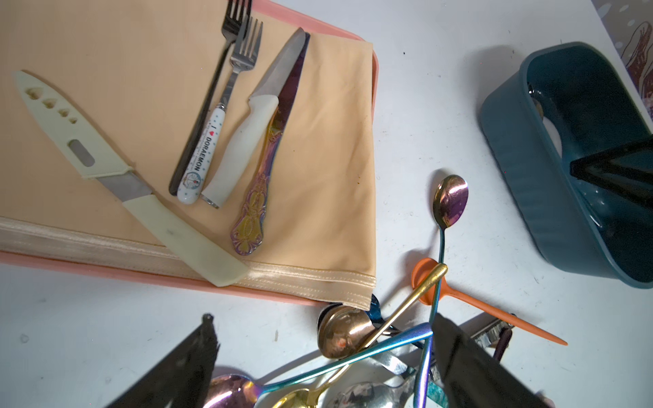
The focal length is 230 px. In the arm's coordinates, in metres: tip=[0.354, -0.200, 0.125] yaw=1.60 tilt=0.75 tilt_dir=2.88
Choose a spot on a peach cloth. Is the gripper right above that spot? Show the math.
Peach cloth: at (106, 106)
Spot straight below the gripper: (294, 295)
Gap right in the picture ≈ -0.160 m
Gap up in the picture ≈ 0.144 m
Picture right, in the arm's axes = (cos(yaw), sin(yaw)) = (cos(1.60), sin(1.60)) = (-0.029, 1.000)
Picture up, in the arm's axes = (-sin(yaw), cos(yaw)) = (-1.000, -0.029)
Move = gap right × picture right + gap up × picture up = -0.160 × (-0.029, 1.000) + 0.144 × (-1.000, -0.029) = (-0.139, -0.164) m
New position = tip + move = (0.354, -0.200) + (-0.139, -0.164) = (0.215, -0.364) m
Length of the move = √((-0.139)² + (-0.164)²) = 0.215 m
Lined up (within 0.02 m)? 0.215 ≥ 0.02, so no
